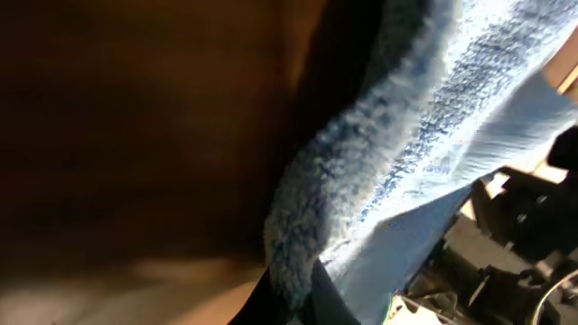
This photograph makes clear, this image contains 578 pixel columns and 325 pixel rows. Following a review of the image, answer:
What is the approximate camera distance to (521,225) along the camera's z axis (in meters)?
0.234

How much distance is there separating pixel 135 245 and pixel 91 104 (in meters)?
0.036

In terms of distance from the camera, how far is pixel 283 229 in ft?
0.299

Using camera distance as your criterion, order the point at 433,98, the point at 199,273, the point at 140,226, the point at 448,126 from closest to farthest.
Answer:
the point at 140,226 < the point at 199,273 < the point at 433,98 < the point at 448,126

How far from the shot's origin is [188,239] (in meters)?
0.080

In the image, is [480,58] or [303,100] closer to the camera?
[303,100]

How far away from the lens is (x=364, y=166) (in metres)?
0.111

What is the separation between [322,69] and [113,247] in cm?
7.0

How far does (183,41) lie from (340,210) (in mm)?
78

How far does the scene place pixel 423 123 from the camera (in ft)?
0.424

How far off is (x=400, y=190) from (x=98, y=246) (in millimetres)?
137

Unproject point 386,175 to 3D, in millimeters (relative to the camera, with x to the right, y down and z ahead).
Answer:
(41, 6, 128)

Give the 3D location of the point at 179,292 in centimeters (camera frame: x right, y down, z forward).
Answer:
(-3.4, 4.0, 9.0)

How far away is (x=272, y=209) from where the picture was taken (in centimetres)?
9.6

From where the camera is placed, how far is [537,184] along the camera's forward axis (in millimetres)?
238

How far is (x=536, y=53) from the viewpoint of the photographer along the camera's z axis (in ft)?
0.508

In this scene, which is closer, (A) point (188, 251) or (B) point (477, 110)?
(A) point (188, 251)

